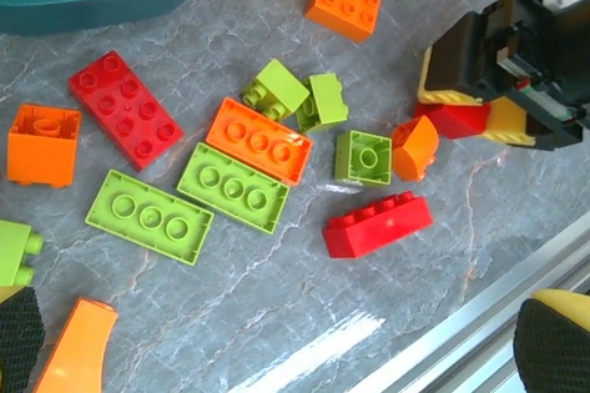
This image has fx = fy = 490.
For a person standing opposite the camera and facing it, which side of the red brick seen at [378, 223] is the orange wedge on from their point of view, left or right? Right
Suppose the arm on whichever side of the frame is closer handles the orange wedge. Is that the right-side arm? No
